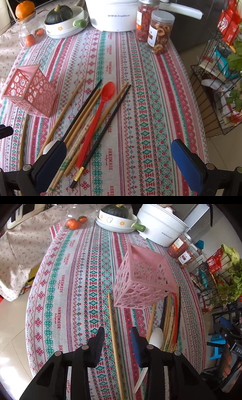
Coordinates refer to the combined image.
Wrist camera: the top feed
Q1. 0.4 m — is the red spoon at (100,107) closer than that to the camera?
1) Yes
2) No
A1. 1

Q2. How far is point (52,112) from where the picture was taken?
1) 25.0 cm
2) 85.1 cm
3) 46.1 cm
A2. 1

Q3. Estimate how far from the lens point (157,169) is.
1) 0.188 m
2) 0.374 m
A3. 1

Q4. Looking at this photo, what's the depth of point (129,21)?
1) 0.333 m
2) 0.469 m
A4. 1

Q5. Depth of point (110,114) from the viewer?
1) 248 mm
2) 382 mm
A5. 1

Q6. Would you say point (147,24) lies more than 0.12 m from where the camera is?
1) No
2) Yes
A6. 2

